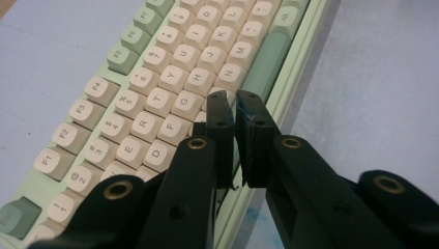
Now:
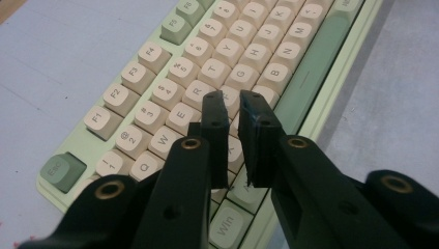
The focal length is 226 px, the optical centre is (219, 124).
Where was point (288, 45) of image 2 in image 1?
[230, 66]
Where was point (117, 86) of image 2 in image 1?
[65, 126]
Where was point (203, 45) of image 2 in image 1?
[147, 74]
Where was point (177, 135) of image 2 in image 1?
[125, 169]
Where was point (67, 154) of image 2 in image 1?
[22, 199]
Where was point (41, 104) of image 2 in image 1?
[5, 142]
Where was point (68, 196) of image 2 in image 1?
[24, 242]
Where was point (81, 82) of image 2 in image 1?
[43, 116]
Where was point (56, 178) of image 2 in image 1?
[9, 227]
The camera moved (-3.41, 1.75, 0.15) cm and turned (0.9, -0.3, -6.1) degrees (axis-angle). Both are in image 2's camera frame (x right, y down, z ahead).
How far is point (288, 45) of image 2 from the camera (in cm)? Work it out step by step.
Same point in image 1: (230, 66)
Lens distortion: small
With the camera's turn undone = (230, 66) rotated by (-0.9, 0.3, 6.1) degrees = (237, 71)
Disparity in x = 237 - 288 = -51 px
Pixels from centre = 237 - 219 = 18 px
Depth = (focal length × move right - pixels from centre × move ahead) / disparity = (226 × (-3.41) - 18 × 0.15) / (-51) = (-770.66 - 2.7) / (-51) = -773.36 / (-51) = 15.2 cm
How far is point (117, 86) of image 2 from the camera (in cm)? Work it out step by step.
Same point in image 1: (65, 126)
Lens distortion: small
With the camera's turn undone = (65, 126) rotated by (-0.9, 0.3, 6.1) degrees = (67, 113)
Disparity in x = 67 - 117 = -50 px
Pixels from centre = 67 - 219 = -152 px
Depth = (focal length × move right - pixels from centre × move ahead) / disparity = (226 × (-3.41) - (-152) × 0.15) / (-50) = (-770.66 - (-22.8)) / (-50) = -747.86 / (-50) = 15.0 cm
